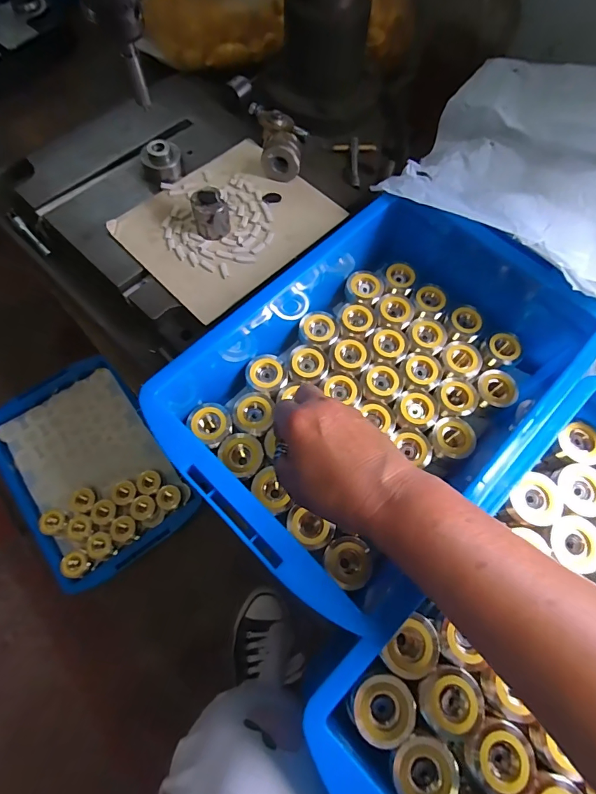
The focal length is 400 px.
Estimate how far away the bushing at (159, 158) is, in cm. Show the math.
Edges: (159, 138), (159, 182)
True size ~ 4.7 cm
Apparent size = 182 - 138 = 44 px
Distance = focal length * true size / apparent size = 400 * 4.7 / 44 = 42.7 cm
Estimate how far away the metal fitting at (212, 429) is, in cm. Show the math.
Edges: (196, 408), (226, 437)
True size ~ 4.0 cm
Apparent size = sqrt((226 - 196)**2 + (437 - 408)**2) = 42 px
Distance = focal length * true size / apparent size = 400 * 4.0 / 42 = 38.1 cm
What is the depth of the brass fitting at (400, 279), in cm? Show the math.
Edges: (399, 263), (399, 295)
True size ~ 3.6 cm
Apparent size = 295 - 263 = 32 px
Distance = focal length * true size / apparent size = 400 * 3.6 / 32 = 45.0 cm
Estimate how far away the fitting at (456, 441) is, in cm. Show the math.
Edges: (429, 438), (476, 438)
True size ~ 4.4 cm
Apparent size = 476 - 429 = 47 px
Distance = focal length * true size / apparent size = 400 * 4.4 / 47 = 37.4 cm
